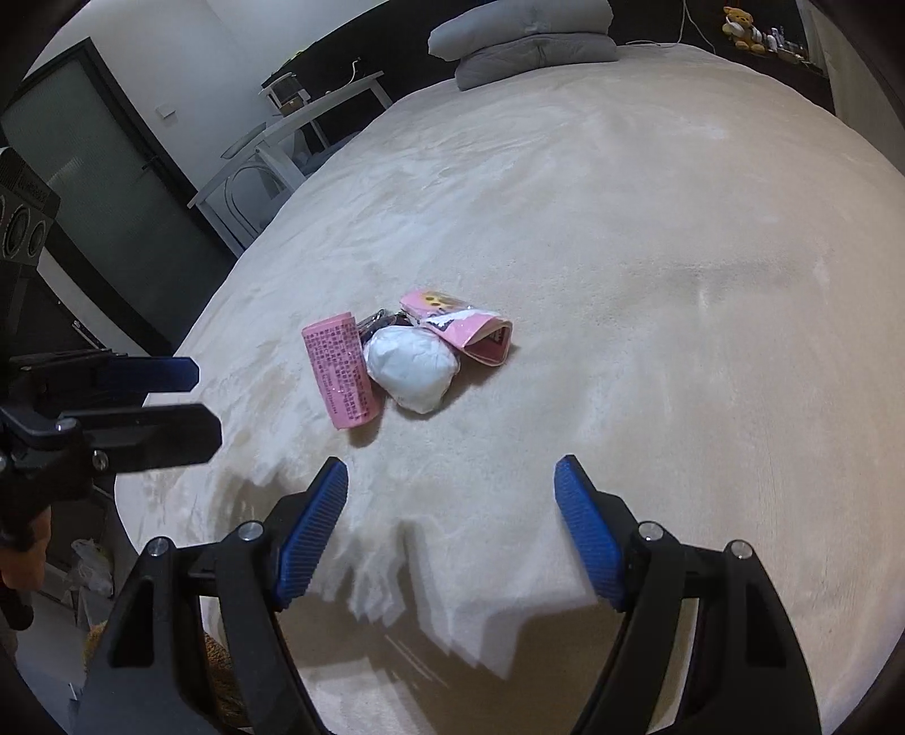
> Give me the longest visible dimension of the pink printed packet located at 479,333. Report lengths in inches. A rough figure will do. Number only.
3
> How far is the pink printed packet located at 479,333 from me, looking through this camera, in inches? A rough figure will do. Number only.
7
